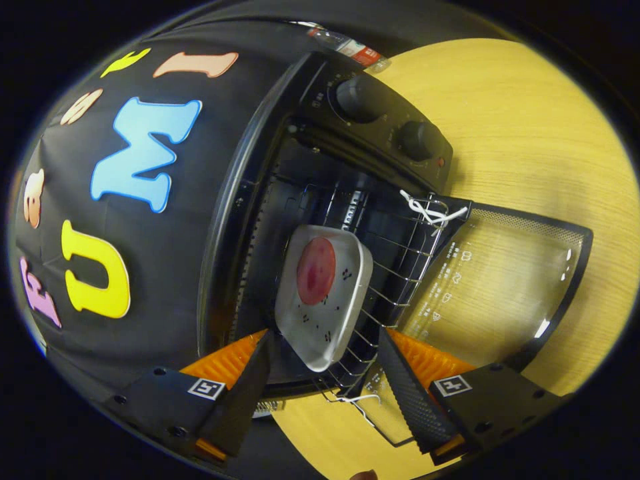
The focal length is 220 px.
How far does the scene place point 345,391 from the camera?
7.10 inches

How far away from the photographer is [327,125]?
0.357 ft

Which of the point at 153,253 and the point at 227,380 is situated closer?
the point at 227,380

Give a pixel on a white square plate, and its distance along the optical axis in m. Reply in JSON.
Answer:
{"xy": [327, 327], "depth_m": 0.175}

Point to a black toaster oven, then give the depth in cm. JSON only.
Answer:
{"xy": [364, 127], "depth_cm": 11.7}

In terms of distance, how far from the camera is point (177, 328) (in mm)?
546

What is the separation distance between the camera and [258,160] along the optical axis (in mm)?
103

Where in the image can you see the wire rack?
[394,267]

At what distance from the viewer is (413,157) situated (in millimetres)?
138

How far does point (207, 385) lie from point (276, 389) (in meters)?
0.141

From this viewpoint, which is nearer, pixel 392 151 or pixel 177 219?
pixel 392 151

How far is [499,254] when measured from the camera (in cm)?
13.4

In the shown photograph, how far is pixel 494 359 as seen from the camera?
4.25 inches

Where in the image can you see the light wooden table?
(550,133)

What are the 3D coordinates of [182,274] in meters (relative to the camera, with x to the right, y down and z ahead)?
(-0.404, 0.110, 0.542)

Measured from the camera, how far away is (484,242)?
147 millimetres

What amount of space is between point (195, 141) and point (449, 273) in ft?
2.173

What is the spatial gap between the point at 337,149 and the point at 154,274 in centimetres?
65.2

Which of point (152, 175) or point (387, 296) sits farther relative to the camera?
point (152, 175)

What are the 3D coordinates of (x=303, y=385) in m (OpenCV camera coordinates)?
(-0.019, 0.170, 0.177)

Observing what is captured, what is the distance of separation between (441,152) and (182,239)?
624 mm

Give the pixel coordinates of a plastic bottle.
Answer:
(353, 48)
